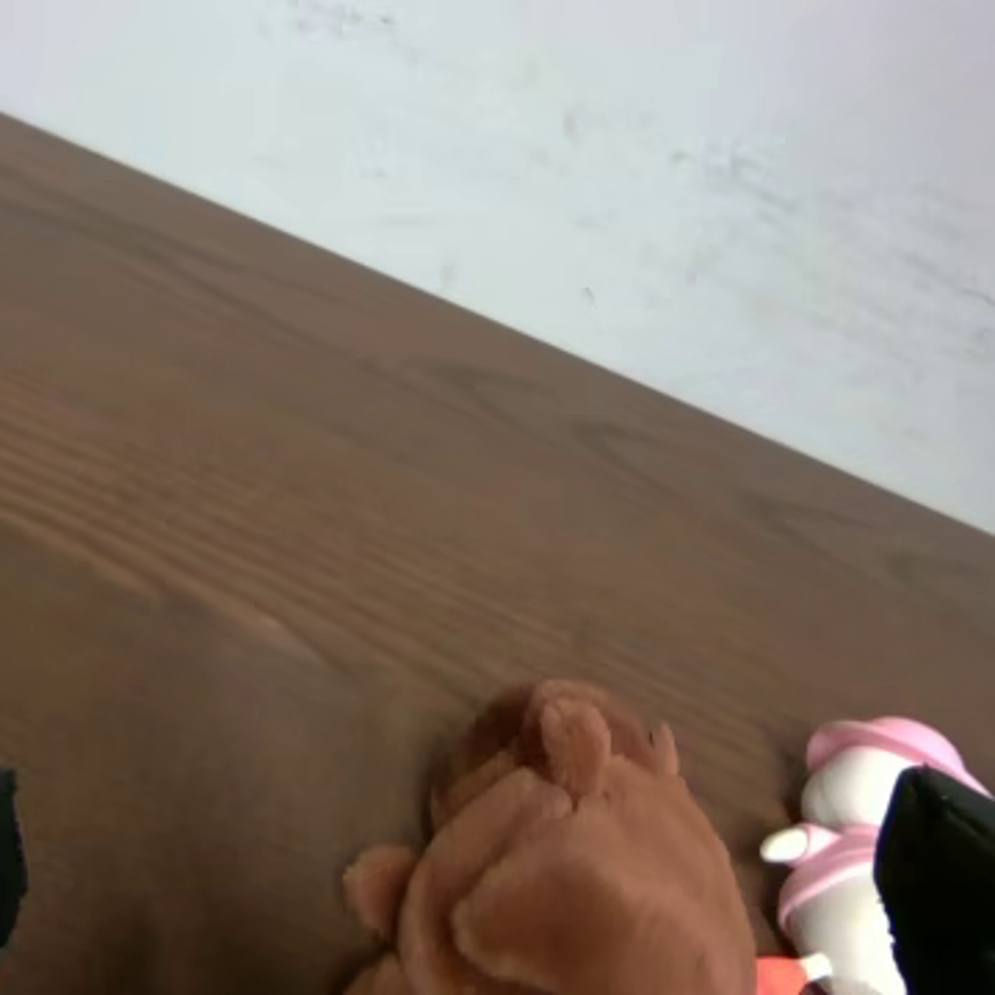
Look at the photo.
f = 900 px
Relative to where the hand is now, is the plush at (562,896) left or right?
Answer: right
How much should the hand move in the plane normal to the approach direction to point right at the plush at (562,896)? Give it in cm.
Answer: right by 2.6, down by 8.0
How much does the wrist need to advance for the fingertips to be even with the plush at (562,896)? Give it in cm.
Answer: 5.6
